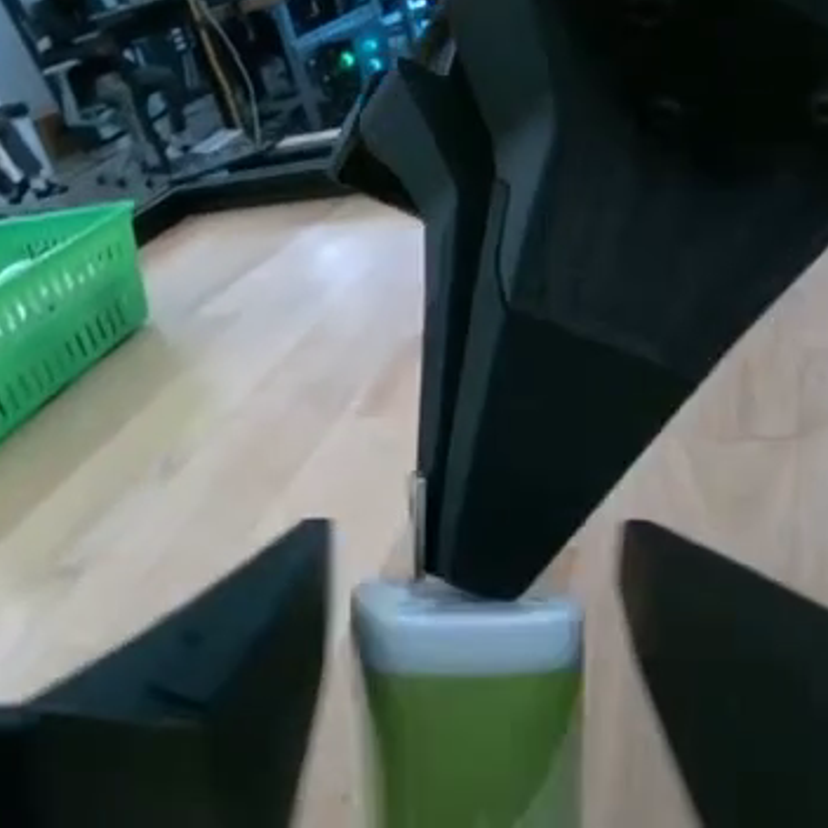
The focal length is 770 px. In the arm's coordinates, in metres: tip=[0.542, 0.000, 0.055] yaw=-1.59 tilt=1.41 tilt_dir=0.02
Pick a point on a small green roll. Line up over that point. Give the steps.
Small green roll: at (469, 711)
Spot straight below the gripper: (473, 545)
Gap right in the picture ≈ -0.004 m
Gap up in the picture ≈ -0.024 m
Picture right, in the arm's axes = (cos(yaw), sin(yaw)) = (cos(-1.59), sin(-1.59)) = (-0.019, -1.000)
Picture up, in the arm's axes = (-sin(yaw), cos(yaw)) = (1.000, -0.019)
Move = gap right × picture right + gap up × picture up = -0.004 × (-0.019, -1.000) + (-0.024) × (1.000, -0.019) = (-0.024, 0.004) m
New position = tip + move = (0.542, 0.000) + (-0.024, 0.004) = (0.518, 0.004) m
Distance to move = √((-0.024)² + 0.004²) = 0.024 m
Lined up already (within 0.02 m)? 0.024 ≥ 0.02, so no
